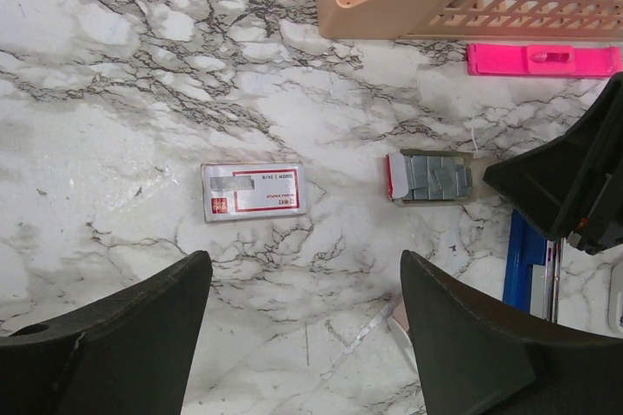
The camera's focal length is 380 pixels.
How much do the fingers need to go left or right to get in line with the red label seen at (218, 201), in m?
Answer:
Roughly 0.060 metres left for the red label seen at (218, 201).
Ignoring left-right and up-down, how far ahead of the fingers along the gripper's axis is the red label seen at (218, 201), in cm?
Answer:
Approx. 8.1 centimetres.
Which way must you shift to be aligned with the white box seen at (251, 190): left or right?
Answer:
Pretty sure it's left.
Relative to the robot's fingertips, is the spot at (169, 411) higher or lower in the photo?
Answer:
In the photo, the spot at (169, 411) appears lower than the robot's fingertips.
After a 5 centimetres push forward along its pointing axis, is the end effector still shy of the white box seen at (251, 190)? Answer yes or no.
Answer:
yes
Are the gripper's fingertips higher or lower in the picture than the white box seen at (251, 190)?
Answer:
The gripper's fingertips are lower in the picture.
